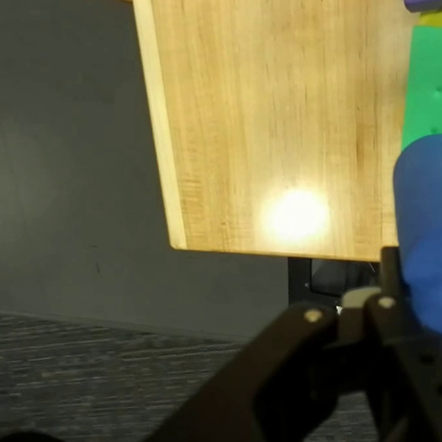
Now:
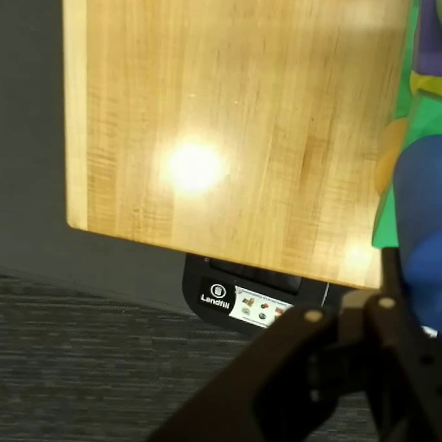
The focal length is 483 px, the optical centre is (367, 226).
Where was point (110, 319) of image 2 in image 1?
hidden
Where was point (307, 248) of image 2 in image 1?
[376, 232]
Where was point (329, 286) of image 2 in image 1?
hidden
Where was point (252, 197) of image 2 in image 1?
[317, 193]
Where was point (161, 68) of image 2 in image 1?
[223, 93]
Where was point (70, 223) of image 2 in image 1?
[173, 245]
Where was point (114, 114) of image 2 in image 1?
[193, 142]
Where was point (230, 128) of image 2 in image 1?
[288, 132]
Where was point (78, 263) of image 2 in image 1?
[203, 312]
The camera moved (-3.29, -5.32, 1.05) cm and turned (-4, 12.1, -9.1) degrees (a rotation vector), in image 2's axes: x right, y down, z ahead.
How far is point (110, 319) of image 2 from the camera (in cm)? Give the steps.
In image 1: hidden, so can't triangulate
Depth by eye ≈ 168.9 cm
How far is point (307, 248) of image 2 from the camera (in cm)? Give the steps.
In image 1: (376, 232)
Lens distortion: small
Corrected for the turn = (376, 232) rotated by (4, -12.1, 9.1) degrees = (275, 191)
Parallax in y = 191 − 248 = -57 px
Pixels from centre = 191 − 226 = -35 px
Depth = (focal length × move down − pixels from centre × move ahead) ÷ parallax = (483 × (-5.32) − (-35) × 1.05) ÷ (-57) = (-2569.56 − (-36.75)) ÷ (-57) = -2532.81 ÷ (-57) = 44.4 cm
